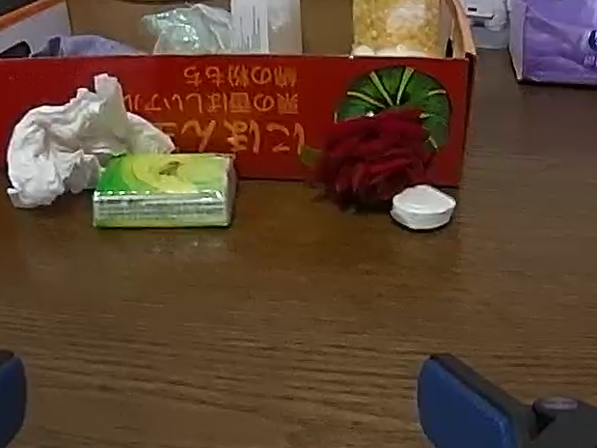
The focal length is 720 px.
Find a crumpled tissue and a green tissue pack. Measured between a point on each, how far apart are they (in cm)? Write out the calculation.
Crumpled tissue: at (69, 150), depth ≈ 36.4 cm
Green tissue pack: at (166, 191), depth ≈ 33.7 cm
Gap in the image plane ≈ 5.6 cm
Depth gap = 36.4 - 33.7 = 2.7 cm
Total distance = √(gap in the image plane² + depth gap²) = √(5.6² + 2.7²) = 6.2 cm
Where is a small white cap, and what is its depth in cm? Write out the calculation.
Position in the image: (423, 208)
Opposite edges: (393, 199), (451, 218)
Apparent size = √((451 - 393)² + (218 - 199)²) = 61 px
Actual size ≈ 2.9 cm
Depth = focal length · actual size / apparent size = 720 · 2.9 / 61 = 34.2 cm
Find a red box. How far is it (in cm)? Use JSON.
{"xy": [204, 116], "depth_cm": 37.4}
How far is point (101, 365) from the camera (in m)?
0.25
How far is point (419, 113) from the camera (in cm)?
32.8
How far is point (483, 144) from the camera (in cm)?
41.7
